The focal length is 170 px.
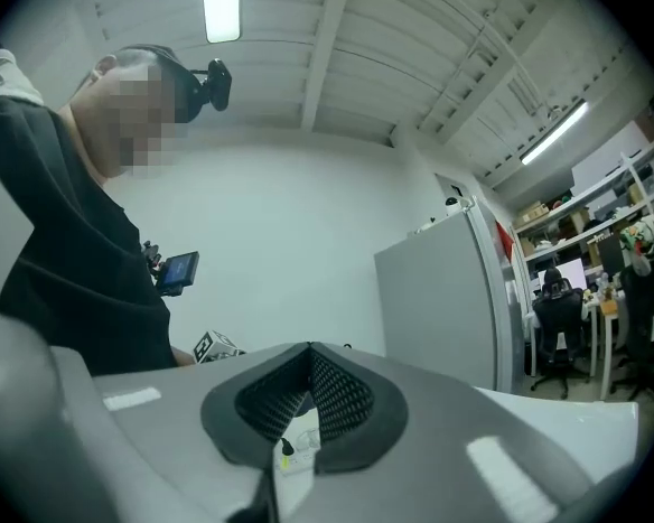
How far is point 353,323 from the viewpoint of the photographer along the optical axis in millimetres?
874

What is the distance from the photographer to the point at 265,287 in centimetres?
82.2

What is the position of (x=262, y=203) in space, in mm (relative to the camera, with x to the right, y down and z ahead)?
(-387, -356, 959)

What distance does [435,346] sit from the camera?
0.550 meters

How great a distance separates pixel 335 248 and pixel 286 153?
82.2 cm

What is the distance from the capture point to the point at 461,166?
55.38 inches

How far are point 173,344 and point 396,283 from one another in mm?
1132

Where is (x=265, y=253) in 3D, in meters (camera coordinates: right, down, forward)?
(-0.326, -0.042, 0.874)

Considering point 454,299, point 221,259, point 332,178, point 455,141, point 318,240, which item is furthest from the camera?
point 455,141

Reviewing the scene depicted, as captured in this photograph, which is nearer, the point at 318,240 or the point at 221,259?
the point at 221,259

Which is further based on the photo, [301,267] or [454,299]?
[301,267]

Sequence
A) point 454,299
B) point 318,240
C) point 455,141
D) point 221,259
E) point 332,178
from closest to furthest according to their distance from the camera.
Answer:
point 454,299
point 221,259
point 318,240
point 332,178
point 455,141

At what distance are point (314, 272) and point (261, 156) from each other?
36.97 inches

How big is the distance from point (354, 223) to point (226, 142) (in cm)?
118.0

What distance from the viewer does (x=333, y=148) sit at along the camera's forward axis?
127.0 centimetres

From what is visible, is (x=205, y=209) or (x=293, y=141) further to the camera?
(x=293, y=141)

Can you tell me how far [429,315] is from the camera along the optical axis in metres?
0.589

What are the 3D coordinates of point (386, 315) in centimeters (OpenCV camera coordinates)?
(28.8, 25.6, 77.6)

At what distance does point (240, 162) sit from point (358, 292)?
117.6 cm

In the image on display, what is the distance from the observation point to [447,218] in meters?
0.543

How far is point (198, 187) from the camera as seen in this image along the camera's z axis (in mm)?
886

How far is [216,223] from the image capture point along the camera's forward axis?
0.852 metres

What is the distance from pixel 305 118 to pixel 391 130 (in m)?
0.924
